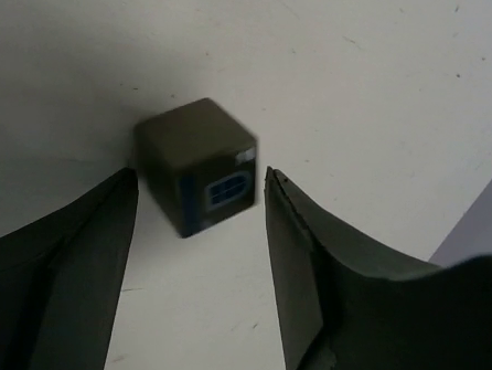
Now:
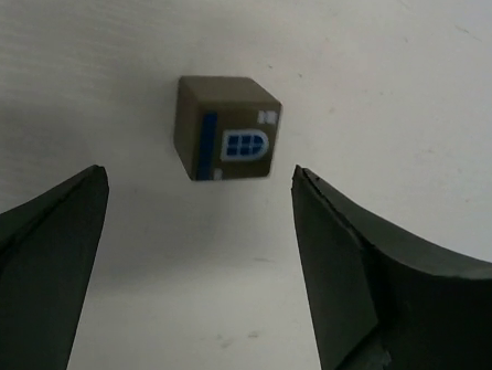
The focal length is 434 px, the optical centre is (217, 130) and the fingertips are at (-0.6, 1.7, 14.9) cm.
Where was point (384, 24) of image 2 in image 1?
[271, 35]
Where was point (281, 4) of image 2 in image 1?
[151, 13]
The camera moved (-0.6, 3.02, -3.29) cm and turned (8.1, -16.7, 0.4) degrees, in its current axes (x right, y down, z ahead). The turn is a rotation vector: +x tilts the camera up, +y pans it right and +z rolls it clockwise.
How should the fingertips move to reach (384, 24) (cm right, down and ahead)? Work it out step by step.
In image 1: (271, 35)
Lens distortion: small
Corrected for the turn = (271, 35) rotated by (-8.1, 16.7, -0.4) degrees = (405, 92)
Disparity in y = 92 − 24 = 68 px
Pixels from centre = 92 − 130 = -38 px
Depth = (focal length × move down − pixels from centre × move ahead) / disparity = (434 × 3.02 − (-38) × (-3.29)) / 68 = (1310.68 − 125.02) / 68 = 1185.66 / 68 = 17.4 cm
Right of the camera = (x − centre x) × depth / focal length = (384 − 217) × 17.4 / 434 = 6.7 cm
Down from the camera = (y − centre y) × depth / focal length = (24 − 130) × 17.4 / 434 = -4.2 cm
Offset = (right, down, depth) − fingertips = (6.7, -4.2, 17.4) − (-0.6, 1.7, 14.9) = (7.3, -5.9, 2.5) cm
If I closed now, would that point be between the fingertips? no
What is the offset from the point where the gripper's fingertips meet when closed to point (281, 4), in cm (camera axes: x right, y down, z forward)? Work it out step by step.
In image 1: (151, 13)
Lens distortion: small
Corrected for the turn = (151, 13) rotated by (-8.1, 16.7, -0.4) degrees = (278, 77)
Disparity in y = 77 − 4 = 73 px
Pixels from centre = 77 − 130 = -53 px
Depth = (focal length × move down − pixels from centre × move ahead) / disparity = (434 × 3.02 − (-53) × (-3.29)) / 73 = (1310.68 − 174.37) / 73 = 1136.31 / 73 = 15.6 cm
Right of the camera = (x − centre x) × depth / focal length = (281 − 217) × 15.6 / 434 = 2.3 cm
Down from the camera = (y − centre y) × depth / focal length = (4 − 130) × 15.6 / 434 = -4.5 cm
Offset = (right, down, depth) − fingertips = (2.3, -4.5, 15.6) − (-0.6, 1.7, 14.9) = (2.9, -6.2, 0.7) cm
If I closed now, would that point be between the fingertips? no
